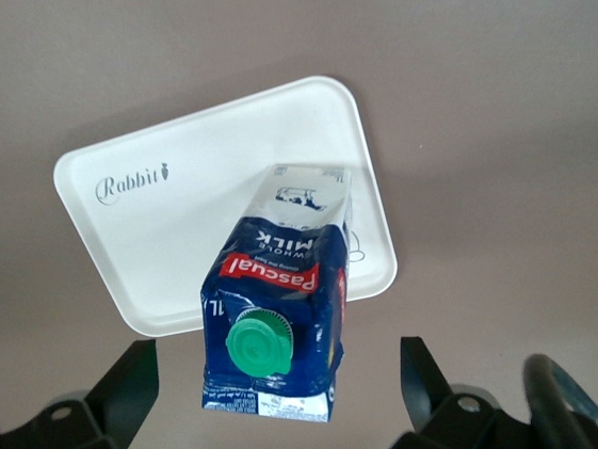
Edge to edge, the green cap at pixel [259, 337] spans 0.033 m.
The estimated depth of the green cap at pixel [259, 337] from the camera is 0.198 m.
